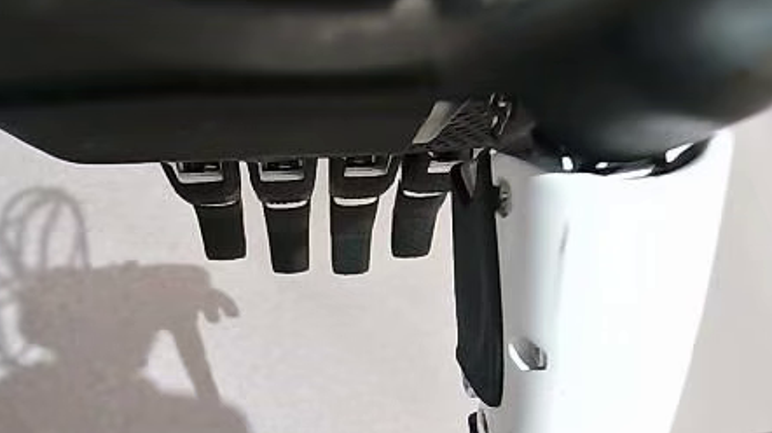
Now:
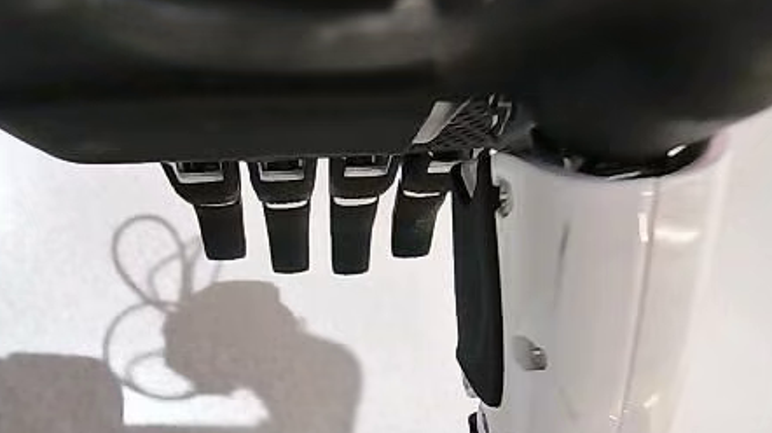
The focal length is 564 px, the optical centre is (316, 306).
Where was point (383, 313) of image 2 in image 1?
[326, 430]
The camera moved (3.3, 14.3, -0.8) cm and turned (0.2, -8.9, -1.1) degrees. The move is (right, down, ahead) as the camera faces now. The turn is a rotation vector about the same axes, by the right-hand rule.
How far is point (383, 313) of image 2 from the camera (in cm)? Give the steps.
In image 1: (326, 430)
Lens distortion: small
With the camera's turn undone = (326, 430) rotated by (-0.2, 8.9, 1.1) degrees = (412, 435)
Parallax in y = 435 - 313 = 122 px
Pixels from centre = 435 - 306 = 129 px
Depth = (focal length * move down - pixels from centre * move ahead) / parallax = (564 * 14.3 - 129 * (-0.8)) / 122 = (8065.2 - (-103.2)) / 122 = 8168.4 / 122 = 67.0 cm
